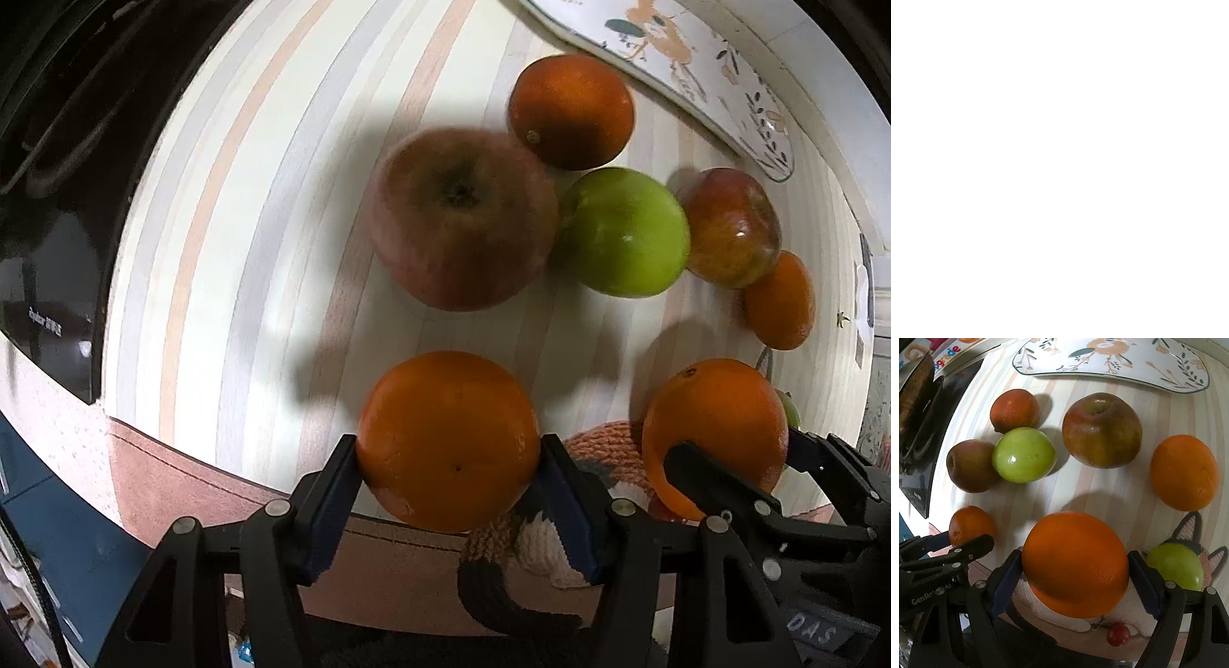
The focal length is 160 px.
From the viewpoint of this photo, the smaller red apple located at x=972, y=466 is 5.4 inches away.
The camera sees the big red apple located at x=1101, y=430 at a depth of 3.7 inches.
The Euclidean distance from the big red apple located at x=1101, y=430 to the smaller red apple located at x=972, y=466 measures 4.9 inches.
The bright orange located at x=1183, y=472 sits 3.3 inches from the camera.
